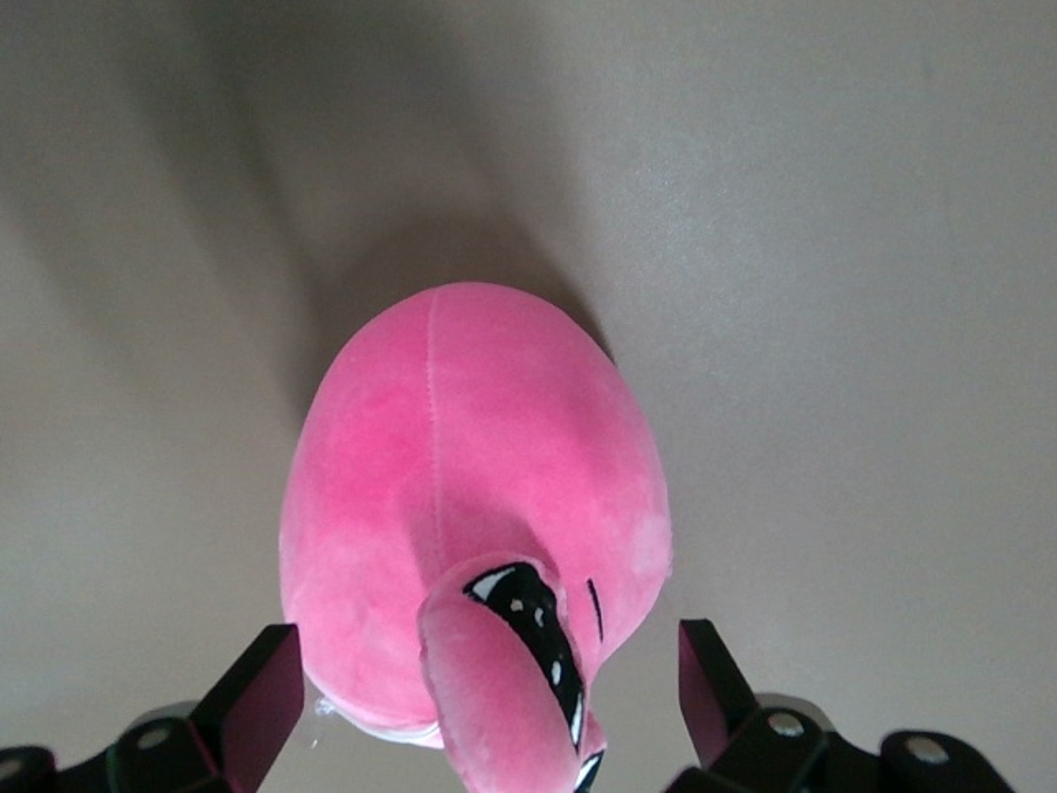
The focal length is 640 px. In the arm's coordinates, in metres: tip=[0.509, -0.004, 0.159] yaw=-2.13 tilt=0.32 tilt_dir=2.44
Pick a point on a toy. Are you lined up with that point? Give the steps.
Toy: pixel (474, 537)
Where the gripper would land: (490, 632)
Offset right in the image ~ -0.006 m
Offset up in the image ~ 0.013 m
Image right, in the arm's axes = (cos(yaw), sin(yaw)) = (cos(-2.13), sin(-2.13)) = (-0.531, -0.848)
Image up, in the arm's axes = (-sin(yaw), cos(yaw)) = (0.848, -0.531)
Move = offset right * image right + offset up * image up = -0.006 * (-0.531, -0.848) + 0.013 * (0.848, -0.531) = (0.014, -0.002) m
Goal = tip + move = (0.509, -0.004) + (0.014, -0.002) = (0.523, -0.006) m
Length of the move = sqrt(0.014**2 + (-0.002)**2) = 0.014 m
Lined up (within 0.02 m)? 0.014 < 0.02, so yes
